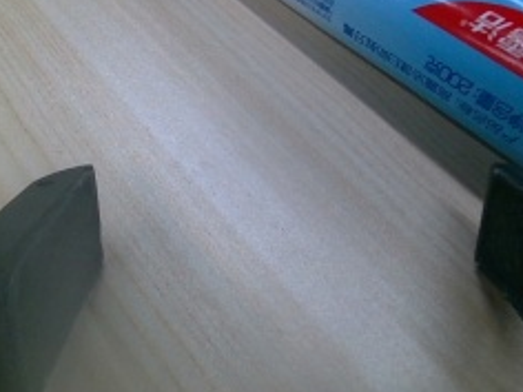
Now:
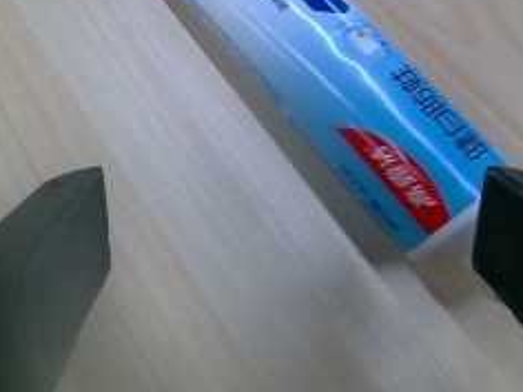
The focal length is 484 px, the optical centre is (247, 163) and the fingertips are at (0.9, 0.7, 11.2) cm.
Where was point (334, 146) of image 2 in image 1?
[414, 34]
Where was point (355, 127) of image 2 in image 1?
out of view
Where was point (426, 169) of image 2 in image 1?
out of view
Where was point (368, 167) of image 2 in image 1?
[470, 46]
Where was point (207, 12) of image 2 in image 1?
out of view
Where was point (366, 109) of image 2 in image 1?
out of view
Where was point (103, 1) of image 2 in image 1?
out of view
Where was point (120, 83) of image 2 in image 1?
[130, 28]
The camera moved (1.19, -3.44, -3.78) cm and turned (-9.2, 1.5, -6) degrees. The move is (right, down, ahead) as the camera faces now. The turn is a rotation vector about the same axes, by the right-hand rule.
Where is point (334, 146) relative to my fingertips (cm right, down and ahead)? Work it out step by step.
In image 1: (414, 34)
Lens distortion: small
Corrected for the turn = (414, 34) rotated by (9.2, -1.5, 6) degrees = (426, -33)
Parallax in y = -33 - 146 = -179 px
Pixels from centre = -33 - 163 = -196 px
Depth = (focal length · move down - pixels from centre · move ahead) / parallax = (484 · (-3.44) - (-196) · (-3.78)) / (-179) = (-1664.96 - 740.88) / (-179) = -2405.84 / (-179) = 13.4 cm
Right of the camera = (x - centre x) · depth / focal length = (334 - 247) · 13.4 / 484 = 2.4 cm
Down from the camera = (y - centre y) · depth / focal length = (146 - 163) · 13.4 / 484 = -0.5 cm
From the fingertips = (right, down, depth) - fingertips = (2.4, -0.5, 13.4) - (0.9, 0.7, 11.2) = (1.5, -1.2, 2.2) cm
Between the fingers? no
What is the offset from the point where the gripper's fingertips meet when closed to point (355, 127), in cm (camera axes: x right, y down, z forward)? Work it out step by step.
In image 1: out of view, so can't triangulate
Depth by eye ≈ 13.0 cm
Right of the camera = (x - centre x) · depth / focal length = (355 - 247) · 13.0 / 484 = 2.9 cm
Down from the camera = (y - centre y) · depth / focal length = (127 - 163) · 13.0 / 484 = -1.0 cm
From the fingertips = (right, down, depth) - fingertips = (2.9, -1.0, 13.0) - (0.9, 0.7, 11.2) = (2.0, -1.7, 1.8) cm
Between the fingers? no
